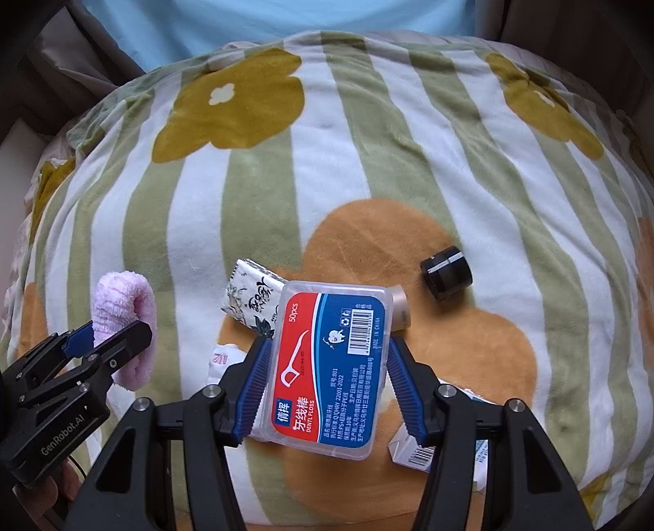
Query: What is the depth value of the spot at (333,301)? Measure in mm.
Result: Approx. 116 mm
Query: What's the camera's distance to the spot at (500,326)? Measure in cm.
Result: Approx. 19.7 cm
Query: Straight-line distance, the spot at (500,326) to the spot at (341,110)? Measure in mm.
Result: Approx. 348 mm
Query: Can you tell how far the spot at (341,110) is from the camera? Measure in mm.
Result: Approx. 312 mm
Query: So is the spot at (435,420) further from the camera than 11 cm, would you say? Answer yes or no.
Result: No
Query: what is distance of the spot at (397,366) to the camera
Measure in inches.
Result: Approx. 3.7 in
